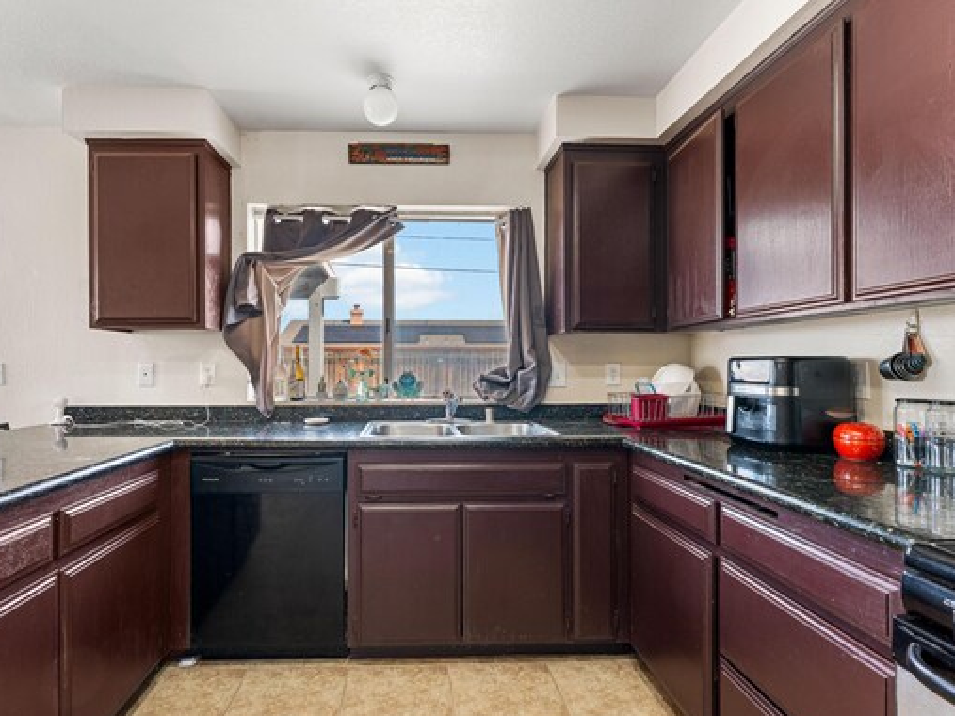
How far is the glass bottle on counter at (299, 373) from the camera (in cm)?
292.7
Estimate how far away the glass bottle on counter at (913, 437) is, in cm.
154.9
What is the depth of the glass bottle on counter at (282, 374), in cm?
288.7
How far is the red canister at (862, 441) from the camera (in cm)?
166.2
